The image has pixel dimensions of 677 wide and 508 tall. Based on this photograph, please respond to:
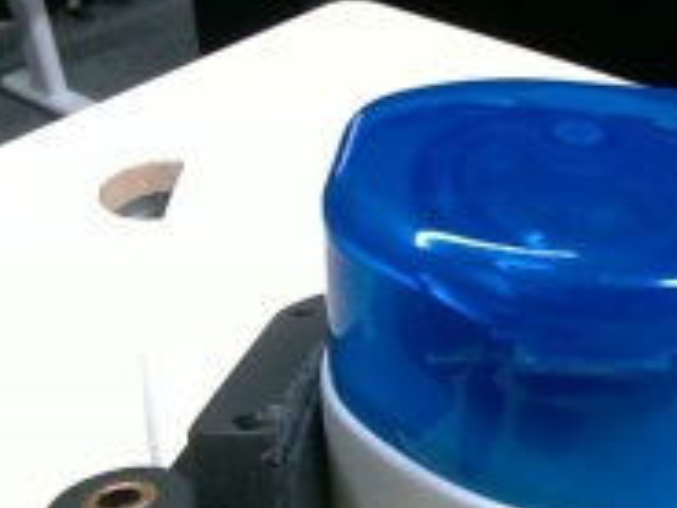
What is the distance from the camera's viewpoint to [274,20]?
1.575 metres

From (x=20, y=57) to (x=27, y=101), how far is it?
22.3 cm

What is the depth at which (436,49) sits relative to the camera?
505mm

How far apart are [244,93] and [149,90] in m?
0.050

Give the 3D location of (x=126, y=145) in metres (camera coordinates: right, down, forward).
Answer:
(-0.098, -0.052, 0.418)

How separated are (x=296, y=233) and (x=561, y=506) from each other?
0.989 ft

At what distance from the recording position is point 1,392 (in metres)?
0.294

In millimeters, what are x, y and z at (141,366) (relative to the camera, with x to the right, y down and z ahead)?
(-67, 40, 299)

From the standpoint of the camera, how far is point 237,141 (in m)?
0.419

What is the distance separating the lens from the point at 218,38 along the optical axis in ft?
5.189

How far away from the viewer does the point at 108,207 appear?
0.389 metres

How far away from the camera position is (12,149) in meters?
0.418

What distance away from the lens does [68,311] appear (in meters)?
0.325

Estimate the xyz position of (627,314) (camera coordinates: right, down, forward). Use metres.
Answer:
(0.021, 0.004, 0.055)

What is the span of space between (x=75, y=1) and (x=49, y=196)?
1.926 meters

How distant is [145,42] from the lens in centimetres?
198.4
